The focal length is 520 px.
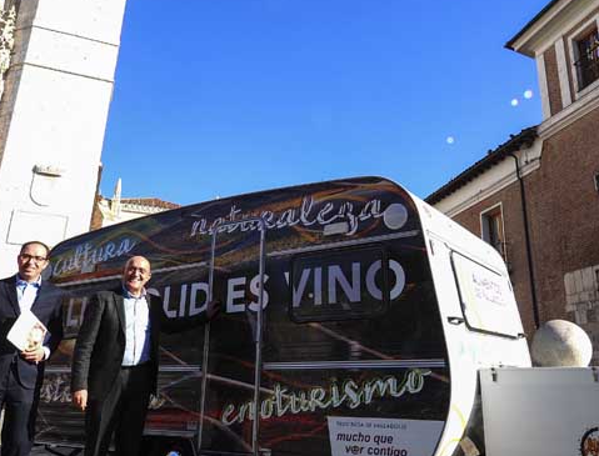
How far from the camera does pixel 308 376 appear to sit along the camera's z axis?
12.4 feet

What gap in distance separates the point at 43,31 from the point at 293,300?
18.8m

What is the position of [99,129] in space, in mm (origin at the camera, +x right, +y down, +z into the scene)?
(-6953, -3490, 18134)

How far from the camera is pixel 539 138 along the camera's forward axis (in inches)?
625

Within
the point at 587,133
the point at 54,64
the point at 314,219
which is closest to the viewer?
the point at 314,219

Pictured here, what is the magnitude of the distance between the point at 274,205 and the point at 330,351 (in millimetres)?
1304

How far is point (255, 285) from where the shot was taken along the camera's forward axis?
13.8 ft

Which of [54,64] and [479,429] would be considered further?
[54,64]

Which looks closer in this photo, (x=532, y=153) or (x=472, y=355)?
(x=472, y=355)

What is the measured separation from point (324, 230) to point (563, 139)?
44.7 ft

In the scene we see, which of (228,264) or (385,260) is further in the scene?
(228,264)

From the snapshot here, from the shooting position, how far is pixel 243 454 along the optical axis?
394 cm

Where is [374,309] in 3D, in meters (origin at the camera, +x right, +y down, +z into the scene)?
(0.53, 0.56, 3.64)

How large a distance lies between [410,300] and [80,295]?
3592mm

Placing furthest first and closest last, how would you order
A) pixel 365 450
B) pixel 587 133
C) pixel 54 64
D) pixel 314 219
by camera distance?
1. pixel 54 64
2. pixel 587 133
3. pixel 314 219
4. pixel 365 450

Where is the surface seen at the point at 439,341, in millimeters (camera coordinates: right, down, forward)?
(917, 732, 3371)

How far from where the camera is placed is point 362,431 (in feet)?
11.4

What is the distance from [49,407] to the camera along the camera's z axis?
5.33 metres

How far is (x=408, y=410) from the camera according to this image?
3373 millimetres

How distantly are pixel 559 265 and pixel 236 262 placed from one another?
1289 cm

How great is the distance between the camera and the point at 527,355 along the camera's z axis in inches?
193

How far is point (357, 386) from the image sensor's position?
357 centimetres

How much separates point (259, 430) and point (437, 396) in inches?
53.6
